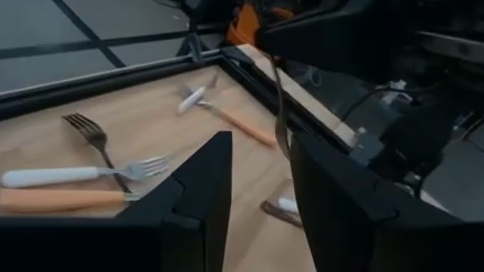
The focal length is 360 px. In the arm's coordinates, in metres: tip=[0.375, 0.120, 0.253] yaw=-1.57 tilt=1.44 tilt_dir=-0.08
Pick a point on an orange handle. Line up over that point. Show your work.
Orange handle: at (20, 201)
Spot straight below the gripper: below the image
Error right in the image ≈ -0.087 m
Error up in the image ≈ 0.142 m
Image right, in the arm's axes = (cos(yaw), sin(yaw)) = (cos(-1.57), sin(-1.57)) = (0.001, -1.000)
Image up, in the arm's axes = (-sin(yaw), cos(yaw)) = (1.000, 0.001)
Move = error right × image right + error up × image up = -0.087 × (0.001, -1.000) + 0.142 × (1.000, 0.001) = (0.142, 0.087) m
Goal = tip + move = (0.375, 0.120) + (0.142, 0.087) = (0.517, 0.207) m
Length of the move = √(0.142² + 0.087²) = 0.167 m
Lined up before the move (within 0.02 m)? 0.167 ≥ 0.02, so no
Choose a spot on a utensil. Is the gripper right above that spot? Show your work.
Utensil: at (17, 179)
Spot straight below the gripper: below the image
Error right in the image ≈ -0.101 m
Error up in the image ≈ 0.166 m
Image right, in the arm's axes = (cos(yaw), sin(yaw)) = (cos(-1.57), sin(-1.57)) = (0.001, -1.000)
Image up, in the arm's axes = (-sin(yaw), cos(yaw)) = (1.000, 0.001)
Move = error right × image right + error up × image up = -0.101 × (0.001, -1.000) + 0.166 × (1.000, 0.001) = (0.166, 0.101) m
Goal = tip + move = (0.375, 0.120) + (0.166, 0.101) = (0.541, 0.221) m
Length of the move = √(0.166² + 0.101²) = 0.194 m
Lined up (within 0.02 m)? 0.194 ≥ 0.02, so no
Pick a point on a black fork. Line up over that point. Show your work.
Black fork: at (83, 124)
Spot straight below the gripper: below the image
Error right in the image ≈ -0.075 m
Error up in the image ≈ 0.262 m
Image right, in the arm's axes = (cos(yaw), sin(yaw)) = (cos(-1.57), sin(-1.57)) = (0.001, -1.000)
Image up, in the arm's axes = (-sin(yaw), cos(yaw)) = (1.000, 0.001)
Move = error right × image right + error up × image up = -0.075 × (0.001, -1.000) + 0.262 × (1.000, 0.001) = (0.262, 0.075) m
Goal = tip + move = (0.375, 0.120) + (0.262, 0.075) = (0.637, 0.195) m
Length of the move = √(0.262² + 0.075²) = 0.273 m
Lined up before the move (within 0.02 m)? 0.273 ≥ 0.02, so no
